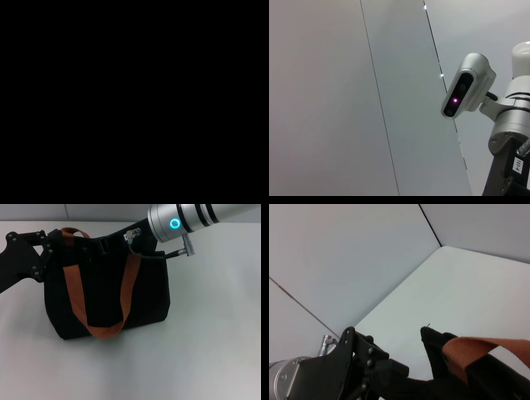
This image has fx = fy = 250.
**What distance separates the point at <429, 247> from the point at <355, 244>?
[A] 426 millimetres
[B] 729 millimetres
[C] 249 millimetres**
[C]

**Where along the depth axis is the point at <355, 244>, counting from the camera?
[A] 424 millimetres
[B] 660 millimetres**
[B]

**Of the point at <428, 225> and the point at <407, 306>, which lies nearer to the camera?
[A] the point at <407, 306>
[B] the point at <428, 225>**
[A]

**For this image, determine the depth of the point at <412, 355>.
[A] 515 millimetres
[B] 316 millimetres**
[A]

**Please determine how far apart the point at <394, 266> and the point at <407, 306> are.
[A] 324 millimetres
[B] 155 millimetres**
[B]

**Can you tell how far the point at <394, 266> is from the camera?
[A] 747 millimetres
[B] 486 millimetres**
[A]

